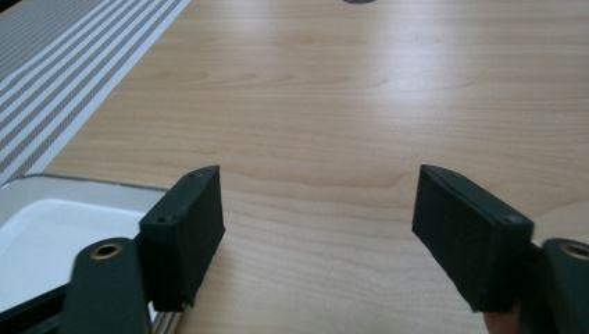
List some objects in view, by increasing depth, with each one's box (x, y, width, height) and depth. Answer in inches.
1. white tray: [0, 175, 165, 137]; 7.7 in
2. striped cloth: [0, 0, 189, 184]; 13.7 in

